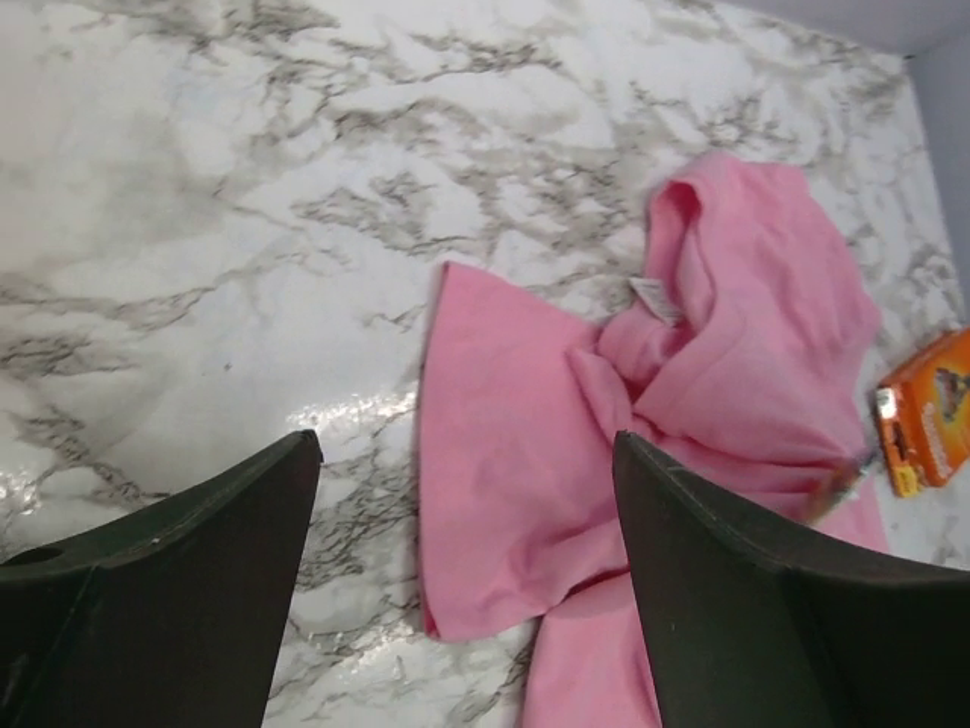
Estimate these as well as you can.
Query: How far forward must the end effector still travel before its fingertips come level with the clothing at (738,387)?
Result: 9.2 cm
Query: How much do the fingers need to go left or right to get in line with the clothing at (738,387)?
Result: 12.5 cm right
